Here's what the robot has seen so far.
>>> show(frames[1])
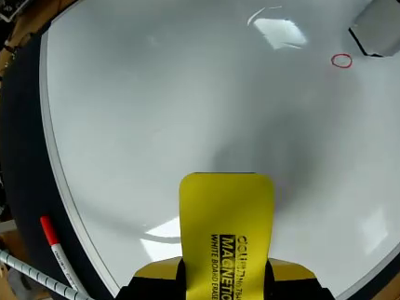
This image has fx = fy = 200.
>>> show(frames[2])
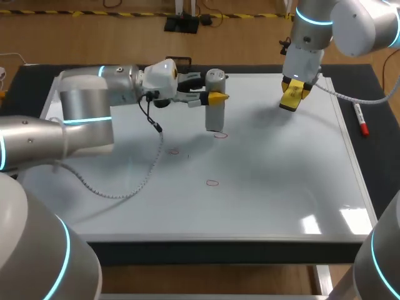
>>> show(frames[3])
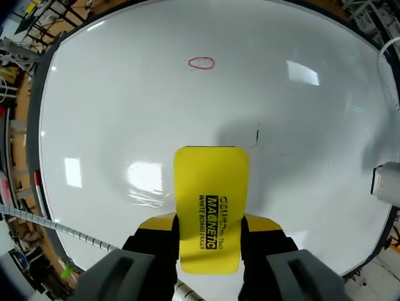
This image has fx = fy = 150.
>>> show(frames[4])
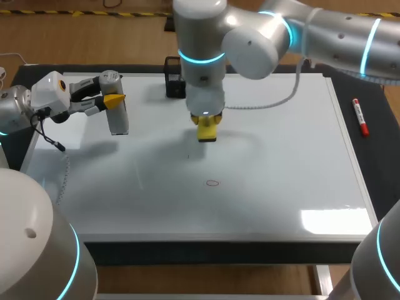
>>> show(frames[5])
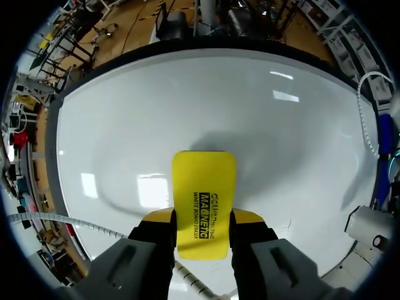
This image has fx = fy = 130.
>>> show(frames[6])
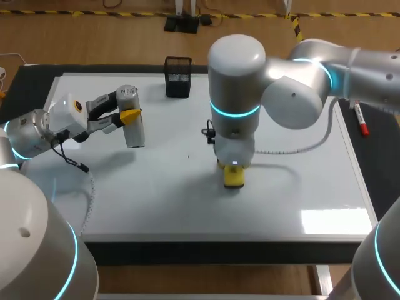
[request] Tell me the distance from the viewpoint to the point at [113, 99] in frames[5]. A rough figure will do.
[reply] 15 cm.
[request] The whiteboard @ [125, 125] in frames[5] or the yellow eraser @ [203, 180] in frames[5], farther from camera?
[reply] The whiteboard.
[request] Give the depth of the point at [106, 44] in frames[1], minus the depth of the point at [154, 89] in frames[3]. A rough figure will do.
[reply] 3 cm.
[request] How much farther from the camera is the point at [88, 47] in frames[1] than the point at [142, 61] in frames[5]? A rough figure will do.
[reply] 6 cm.
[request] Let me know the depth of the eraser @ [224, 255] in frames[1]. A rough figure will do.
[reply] 8 cm.
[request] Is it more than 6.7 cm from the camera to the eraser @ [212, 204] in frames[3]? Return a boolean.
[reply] True
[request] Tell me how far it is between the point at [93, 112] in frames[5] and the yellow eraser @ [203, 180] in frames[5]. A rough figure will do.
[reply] 20 cm.
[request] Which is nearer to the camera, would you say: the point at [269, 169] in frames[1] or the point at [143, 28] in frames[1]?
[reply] The point at [269, 169] in frames[1].
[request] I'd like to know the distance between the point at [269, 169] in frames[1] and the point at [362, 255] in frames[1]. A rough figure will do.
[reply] 16 cm.
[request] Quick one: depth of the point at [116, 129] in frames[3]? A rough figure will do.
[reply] 18 cm.
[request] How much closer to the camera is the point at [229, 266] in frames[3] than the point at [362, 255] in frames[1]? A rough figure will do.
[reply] 5 cm.
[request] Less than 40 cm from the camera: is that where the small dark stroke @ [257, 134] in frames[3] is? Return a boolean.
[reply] True
